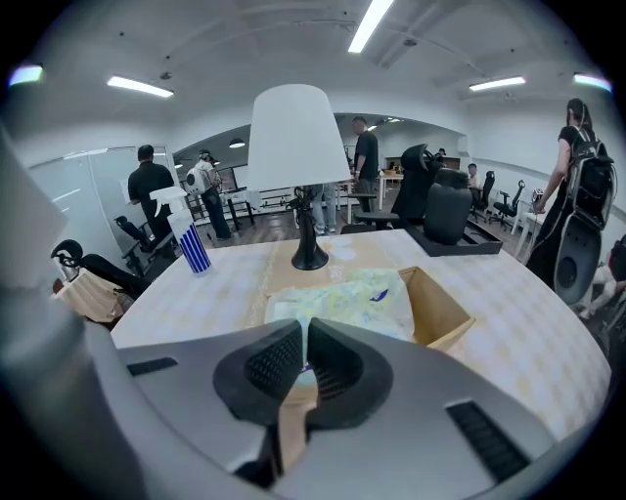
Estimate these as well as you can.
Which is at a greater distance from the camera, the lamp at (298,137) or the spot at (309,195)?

The spot at (309,195).

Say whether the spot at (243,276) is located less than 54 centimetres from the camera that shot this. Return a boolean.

True

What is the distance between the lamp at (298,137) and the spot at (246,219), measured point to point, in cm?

Approximately 330.5 centimetres.

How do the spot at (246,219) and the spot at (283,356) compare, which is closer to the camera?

The spot at (283,356).

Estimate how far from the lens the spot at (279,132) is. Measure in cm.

Approximately 21.2 centimetres.

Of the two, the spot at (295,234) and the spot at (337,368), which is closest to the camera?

The spot at (337,368).

